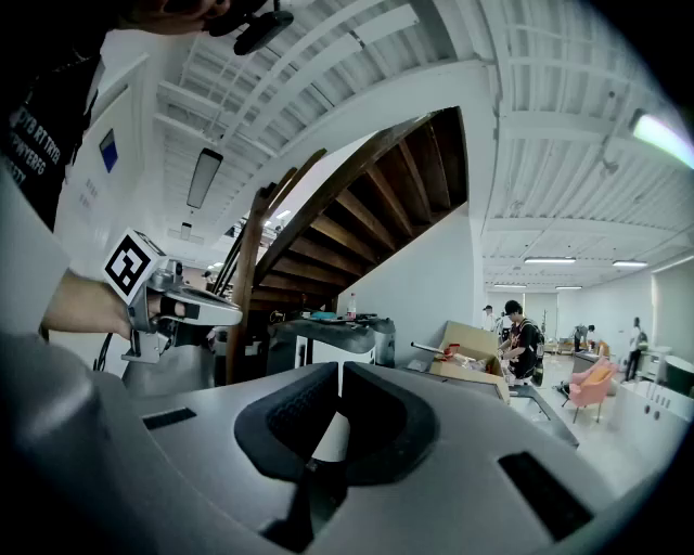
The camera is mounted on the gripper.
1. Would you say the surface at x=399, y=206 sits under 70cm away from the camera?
Nope
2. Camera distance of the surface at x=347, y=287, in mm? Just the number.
2315
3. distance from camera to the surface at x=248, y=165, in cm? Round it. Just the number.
141
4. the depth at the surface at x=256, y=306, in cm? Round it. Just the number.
180
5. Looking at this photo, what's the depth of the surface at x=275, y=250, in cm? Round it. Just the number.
132
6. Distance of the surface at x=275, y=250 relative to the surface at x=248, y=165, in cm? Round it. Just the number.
110
